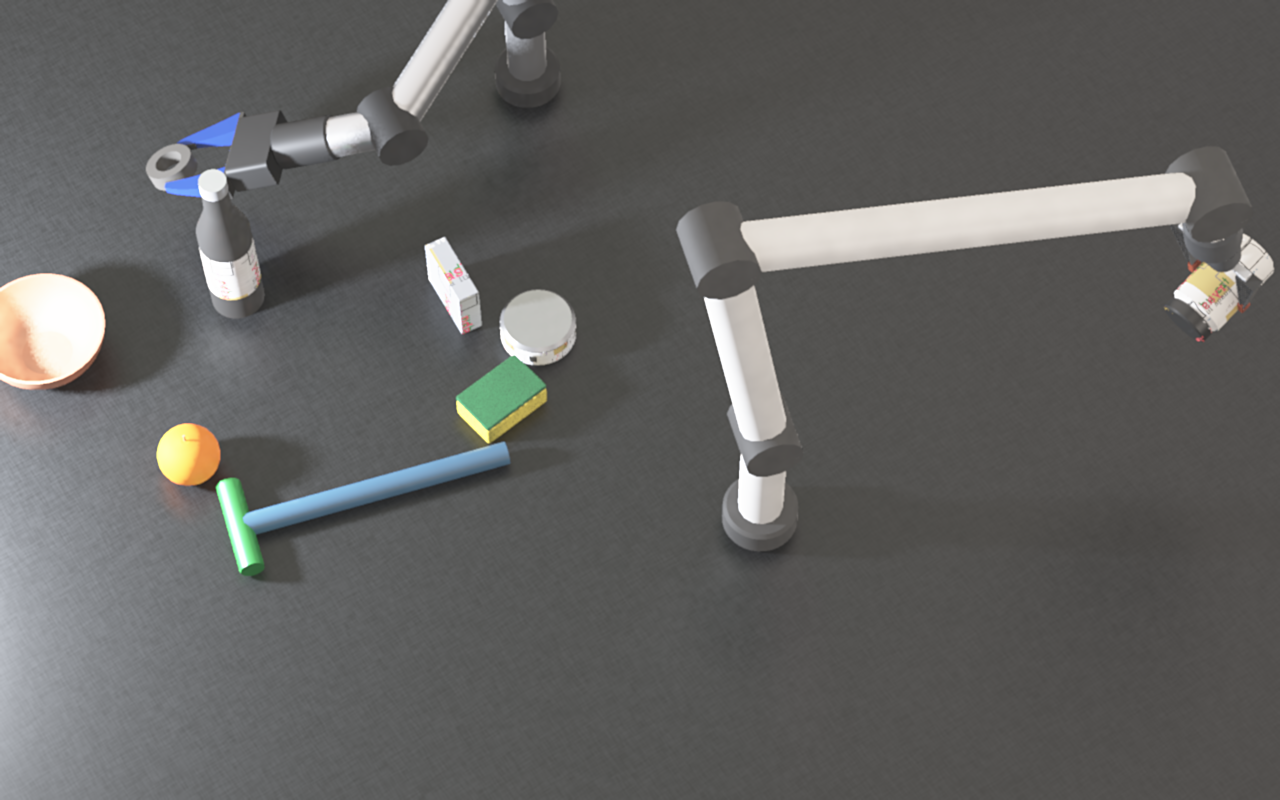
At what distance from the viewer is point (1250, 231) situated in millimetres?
3395

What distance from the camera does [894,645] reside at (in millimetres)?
3125

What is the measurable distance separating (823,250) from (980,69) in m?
0.881

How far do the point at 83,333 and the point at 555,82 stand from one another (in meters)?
0.631

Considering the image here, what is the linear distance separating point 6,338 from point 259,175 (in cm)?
34.9

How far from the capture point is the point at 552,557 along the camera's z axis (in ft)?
10.434

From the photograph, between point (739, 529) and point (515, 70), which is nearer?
point (739, 529)

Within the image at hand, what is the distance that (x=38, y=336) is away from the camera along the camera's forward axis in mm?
3322

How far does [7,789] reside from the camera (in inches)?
119.83

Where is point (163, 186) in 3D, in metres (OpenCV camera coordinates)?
(-0.541, -0.242, 3.314)

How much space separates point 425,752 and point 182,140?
784mm

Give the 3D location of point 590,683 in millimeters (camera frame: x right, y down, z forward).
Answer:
(-53, 301, 3103)

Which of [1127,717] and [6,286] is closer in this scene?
[1127,717]

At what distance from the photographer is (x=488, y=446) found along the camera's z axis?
3.229m

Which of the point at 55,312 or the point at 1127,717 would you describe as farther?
the point at 55,312

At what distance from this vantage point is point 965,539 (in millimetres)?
3190

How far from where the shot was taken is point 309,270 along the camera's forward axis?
3372 mm

